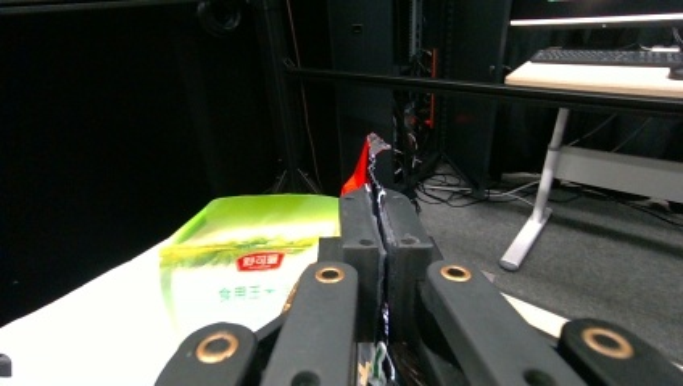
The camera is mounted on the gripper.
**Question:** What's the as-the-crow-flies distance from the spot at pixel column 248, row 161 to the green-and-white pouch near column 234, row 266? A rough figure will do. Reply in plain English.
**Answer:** Straight line: 1.3 m.

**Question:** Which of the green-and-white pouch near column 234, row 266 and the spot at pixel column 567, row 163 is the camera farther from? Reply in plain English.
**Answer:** The spot at pixel column 567, row 163.

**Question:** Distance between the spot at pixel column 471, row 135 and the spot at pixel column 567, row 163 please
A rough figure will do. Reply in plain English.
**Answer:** Estimated: 0.4 m.

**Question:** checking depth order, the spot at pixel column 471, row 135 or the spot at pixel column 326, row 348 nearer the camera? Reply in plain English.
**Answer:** the spot at pixel column 326, row 348

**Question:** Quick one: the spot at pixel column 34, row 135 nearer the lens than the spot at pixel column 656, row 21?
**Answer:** Yep.

